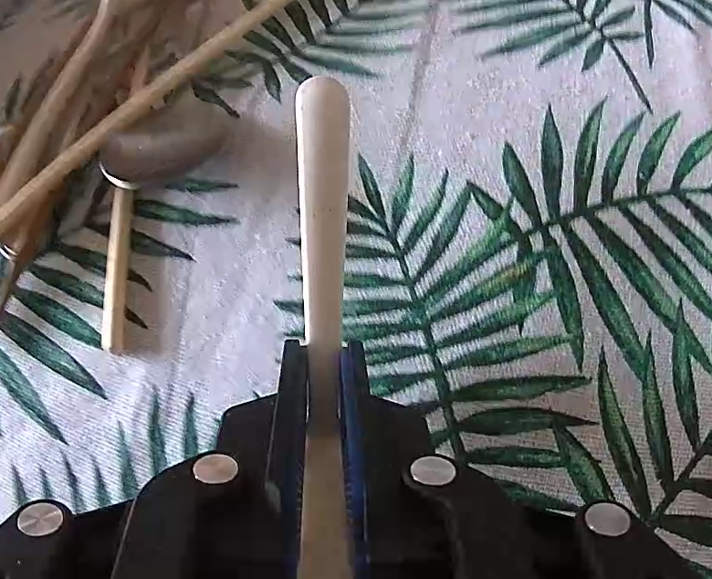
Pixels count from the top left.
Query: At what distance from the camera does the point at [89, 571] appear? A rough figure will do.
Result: 7 centimetres
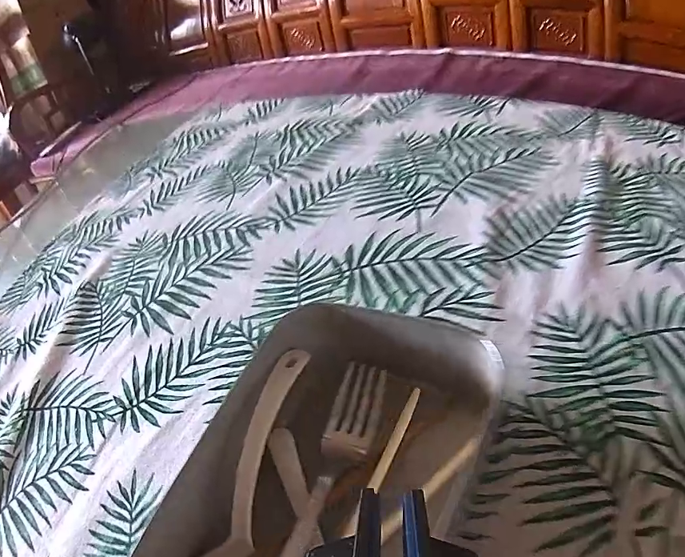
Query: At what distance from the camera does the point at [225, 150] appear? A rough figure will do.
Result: 61 centimetres
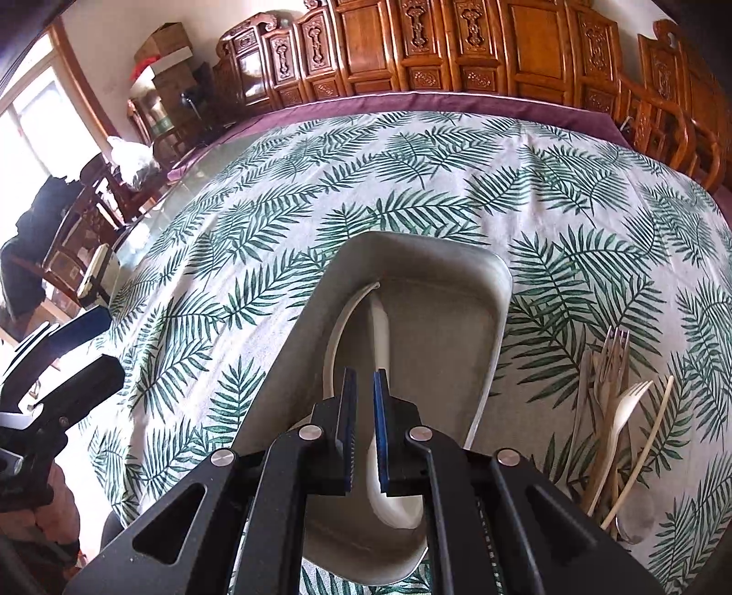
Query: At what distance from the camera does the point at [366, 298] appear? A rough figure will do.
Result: 23 centimetres
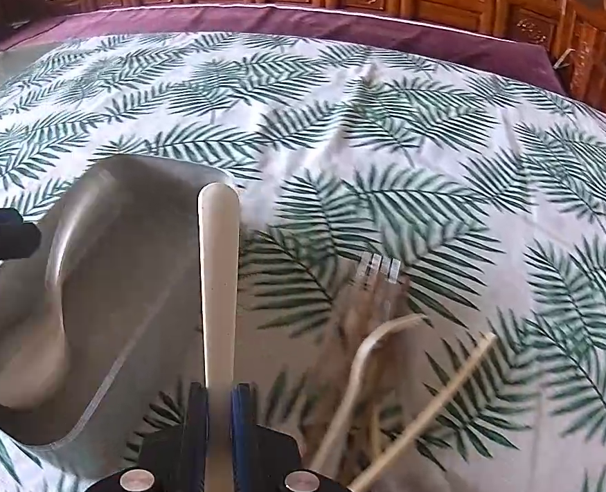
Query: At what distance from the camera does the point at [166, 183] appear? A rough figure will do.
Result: 30 centimetres
